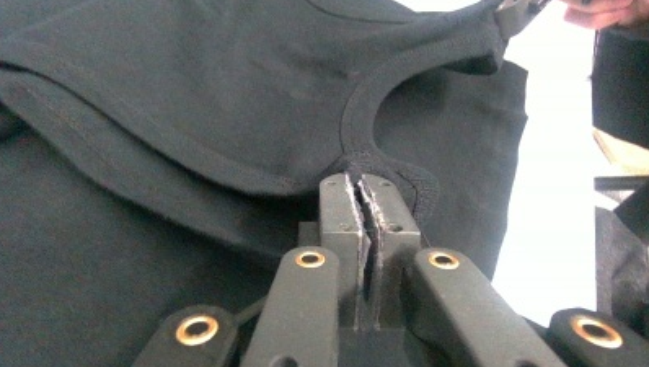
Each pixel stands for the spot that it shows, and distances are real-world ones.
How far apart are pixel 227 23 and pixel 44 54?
10.3 cm

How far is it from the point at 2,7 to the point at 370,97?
0.201m

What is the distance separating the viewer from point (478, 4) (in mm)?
210

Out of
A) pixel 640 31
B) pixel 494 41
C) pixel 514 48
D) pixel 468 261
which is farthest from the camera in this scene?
pixel 514 48

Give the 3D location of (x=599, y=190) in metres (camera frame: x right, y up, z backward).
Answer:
(0.985, -0.023, -1.262)

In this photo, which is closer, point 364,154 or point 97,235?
point 97,235

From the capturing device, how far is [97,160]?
0.470ft

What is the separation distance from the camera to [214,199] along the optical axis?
158 mm

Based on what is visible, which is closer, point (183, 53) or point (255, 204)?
point (255, 204)

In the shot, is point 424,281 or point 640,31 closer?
point 424,281

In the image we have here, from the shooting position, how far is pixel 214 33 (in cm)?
21.9

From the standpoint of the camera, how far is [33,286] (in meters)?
0.106

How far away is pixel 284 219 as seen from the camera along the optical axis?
0.161m

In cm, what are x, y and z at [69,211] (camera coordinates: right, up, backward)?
(-9.5, -1.0, -13.1)

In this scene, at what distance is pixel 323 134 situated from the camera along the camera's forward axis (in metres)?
0.185

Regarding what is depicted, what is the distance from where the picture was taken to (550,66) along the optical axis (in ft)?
1.123

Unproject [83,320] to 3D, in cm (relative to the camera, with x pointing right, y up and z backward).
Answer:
(-7.0, -4.0, -10.3)

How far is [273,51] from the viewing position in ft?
0.750

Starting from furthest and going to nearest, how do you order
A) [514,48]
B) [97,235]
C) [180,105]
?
[514,48]
[180,105]
[97,235]

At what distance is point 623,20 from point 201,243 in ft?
1.147

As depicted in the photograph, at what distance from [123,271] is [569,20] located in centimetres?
35.5

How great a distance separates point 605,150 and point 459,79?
1647 millimetres

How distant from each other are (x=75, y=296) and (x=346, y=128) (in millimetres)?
127
